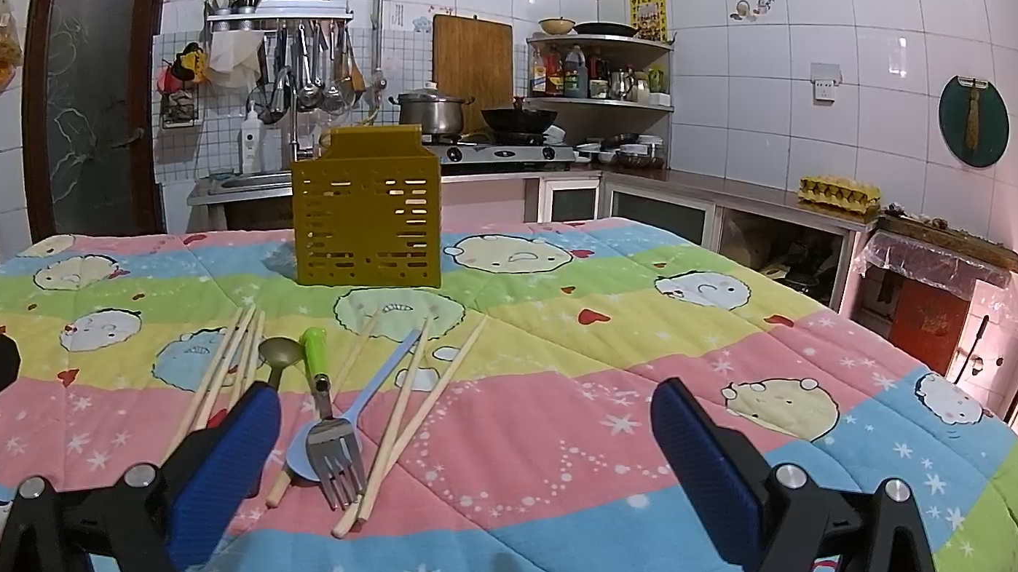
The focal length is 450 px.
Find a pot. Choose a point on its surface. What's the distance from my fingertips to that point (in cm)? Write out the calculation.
Where the fingertips would meet: at (466, 373), depth ~ 12.9 cm
Pot: at (435, 112), depth ~ 156.7 cm
Forward = object depth - fingertip depth = 156.7 - 12.9 = 143.8 cm
Right of the fingertips ~ -10.3 cm
Down from the fingertips ~ -53.3 cm
Straight-line distance = sqrt(forward**2 + right**2 + down**2) = sqrt(143.8**2 + (-10.3)**2 + (-53.3)**2) = 153.7 cm
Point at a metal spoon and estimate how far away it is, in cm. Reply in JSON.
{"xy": [281, 351], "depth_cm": 30.6}
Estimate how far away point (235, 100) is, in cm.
154.8
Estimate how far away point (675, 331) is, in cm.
33.0
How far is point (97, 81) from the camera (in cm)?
124.1
